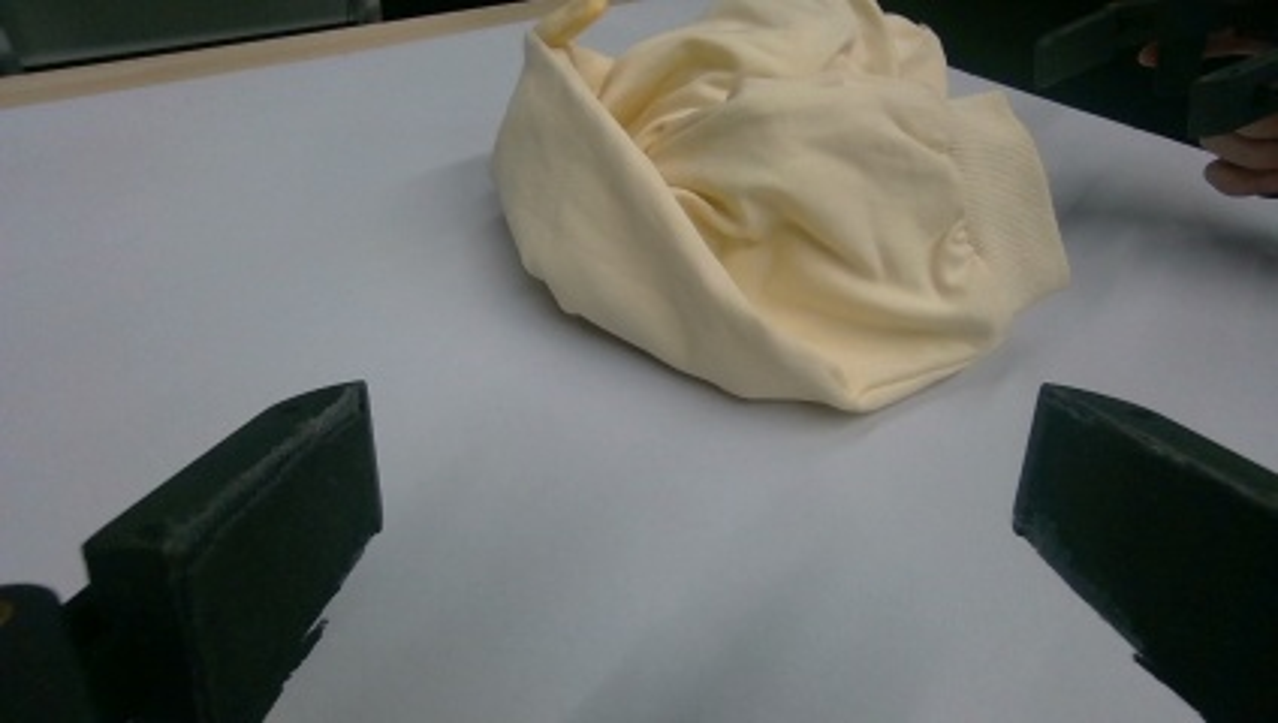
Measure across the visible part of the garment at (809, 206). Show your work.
Physical size ≈ 19.7 cm
Edges: (501, 206), (1050, 206)
Size in the image = 1050 - 501 = 549 px
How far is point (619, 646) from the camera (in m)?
0.155
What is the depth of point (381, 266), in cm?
24.7
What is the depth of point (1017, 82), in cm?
54.6
